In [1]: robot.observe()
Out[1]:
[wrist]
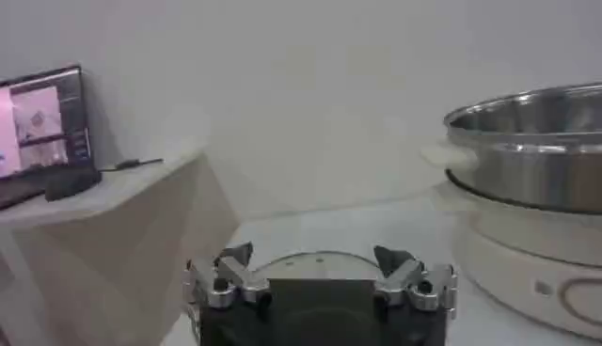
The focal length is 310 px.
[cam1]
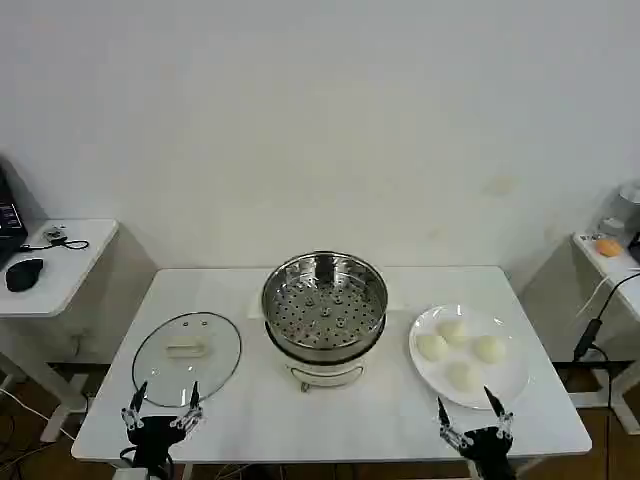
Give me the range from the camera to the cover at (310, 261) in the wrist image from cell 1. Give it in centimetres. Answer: 56.0
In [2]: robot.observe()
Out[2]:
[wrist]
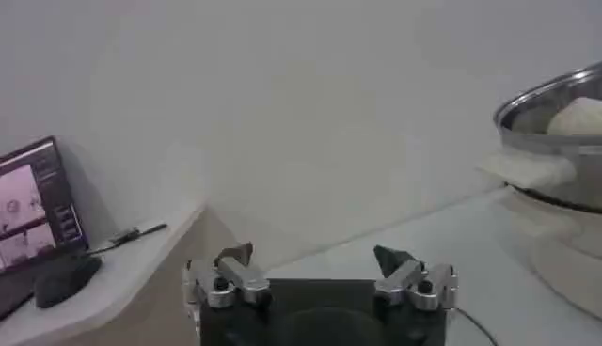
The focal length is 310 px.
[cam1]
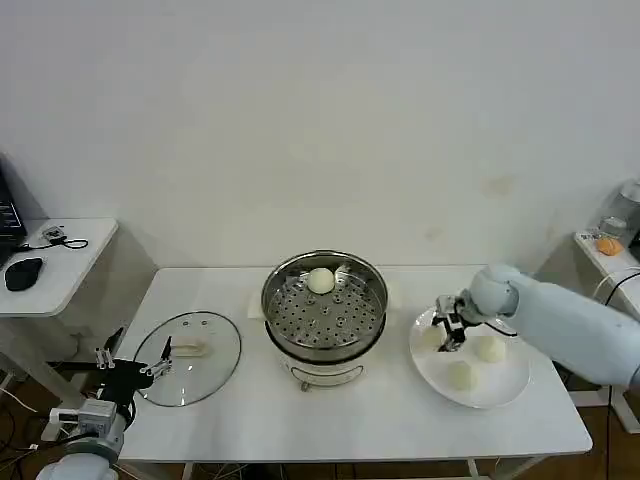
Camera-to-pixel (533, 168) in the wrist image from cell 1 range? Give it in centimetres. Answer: 27.7
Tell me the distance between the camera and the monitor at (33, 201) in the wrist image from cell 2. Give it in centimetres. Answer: 64.6
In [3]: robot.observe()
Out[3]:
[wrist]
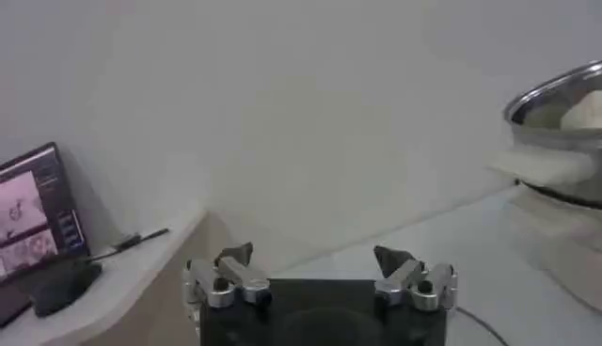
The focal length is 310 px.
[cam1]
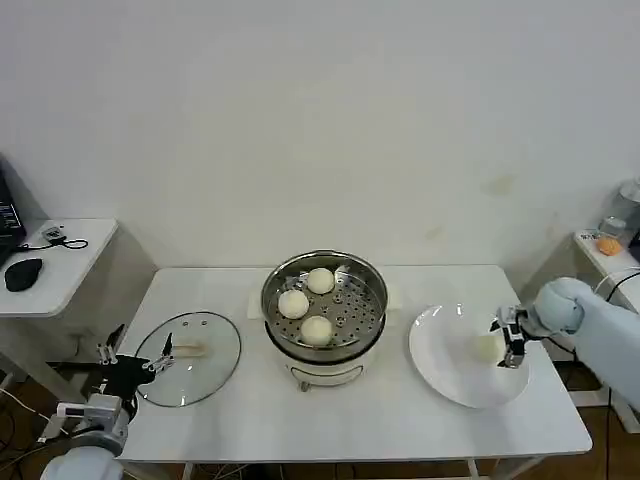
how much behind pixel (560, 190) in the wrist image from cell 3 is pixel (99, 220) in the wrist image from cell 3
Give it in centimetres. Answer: 40.9
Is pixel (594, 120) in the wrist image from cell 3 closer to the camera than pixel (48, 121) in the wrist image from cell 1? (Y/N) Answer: Y.
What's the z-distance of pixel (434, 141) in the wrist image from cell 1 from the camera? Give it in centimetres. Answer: 68.4
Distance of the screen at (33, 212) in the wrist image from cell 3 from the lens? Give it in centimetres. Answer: 64.1
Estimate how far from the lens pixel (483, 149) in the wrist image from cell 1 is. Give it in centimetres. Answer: 32.1
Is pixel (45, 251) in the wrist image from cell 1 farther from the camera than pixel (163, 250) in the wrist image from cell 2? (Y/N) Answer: Y.
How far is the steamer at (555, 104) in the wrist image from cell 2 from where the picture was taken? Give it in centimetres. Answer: 41.7
